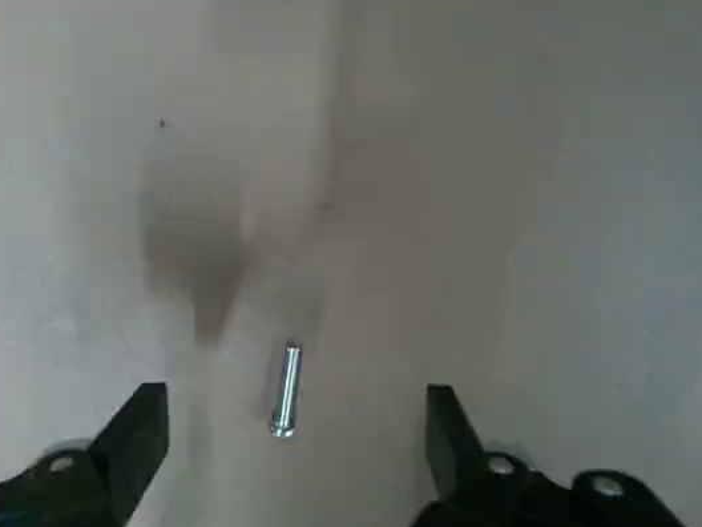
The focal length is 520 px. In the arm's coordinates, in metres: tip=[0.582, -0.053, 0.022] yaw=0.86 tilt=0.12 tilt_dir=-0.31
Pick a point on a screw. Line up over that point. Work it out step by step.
Screw: at (283, 390)
Where the gripper would land: (300, 357)
Error right in the image ≈ -0.007 m
Error up in the image ≈ -0.013 m
Image right, in the arm's axes = (cos(yaw), sin(yaw)) = (cos(0.86), sin(0.86)) = (0.652, 0.758)
Image up, in the arm's axes = (-sin(yaw), cos(yaw)) = (-0.758, 0.652)
Move = error right × image right + error up × image up = -0.007 × (0.652, 0.758) + (-0.013) × (-0.758, 0.652) = (0.005, -0.014) m
Goal = tip + move = (0.582, -0.053) + (0.005, -0.014) = (0.587, -0.067) m
Length of the move = √(0.005² + (-0.014)²) = 0.015 m
Lined up before the move (within 0.02 m)? 0.015 < 0.02, so yes
